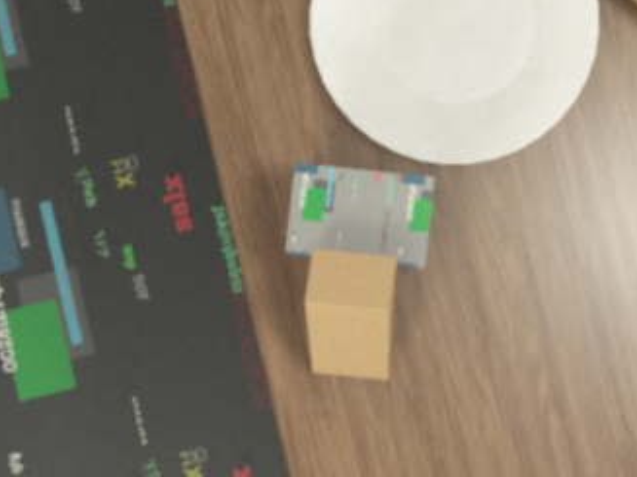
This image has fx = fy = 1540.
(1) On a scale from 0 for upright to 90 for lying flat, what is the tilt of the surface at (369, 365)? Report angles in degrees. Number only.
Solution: 24
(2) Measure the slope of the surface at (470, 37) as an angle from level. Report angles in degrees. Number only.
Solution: 0
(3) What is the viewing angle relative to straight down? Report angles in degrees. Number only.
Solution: 5
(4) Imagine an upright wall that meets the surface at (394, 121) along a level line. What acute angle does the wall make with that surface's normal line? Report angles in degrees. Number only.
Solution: 24
